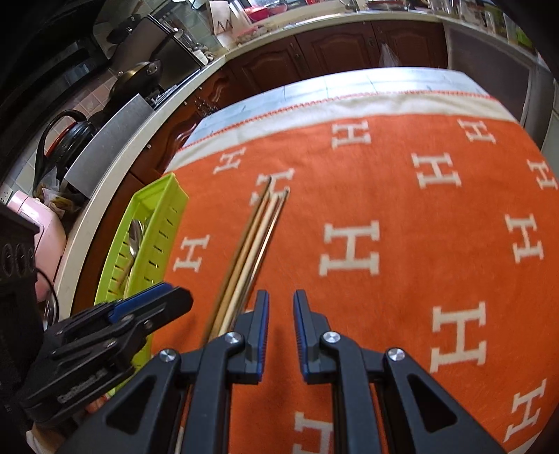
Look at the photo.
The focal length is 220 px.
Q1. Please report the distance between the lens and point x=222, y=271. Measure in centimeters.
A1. Approximately 20.1 centimeters.

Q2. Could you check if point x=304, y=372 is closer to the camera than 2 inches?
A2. No

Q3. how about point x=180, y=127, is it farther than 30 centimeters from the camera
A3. Yes

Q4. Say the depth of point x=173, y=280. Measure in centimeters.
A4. It's roughly 22.4 centimeters from the lens.

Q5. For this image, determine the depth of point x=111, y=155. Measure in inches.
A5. I'd say 14.6 inches.

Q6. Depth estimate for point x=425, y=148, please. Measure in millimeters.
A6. The depth is 170 millimeters.

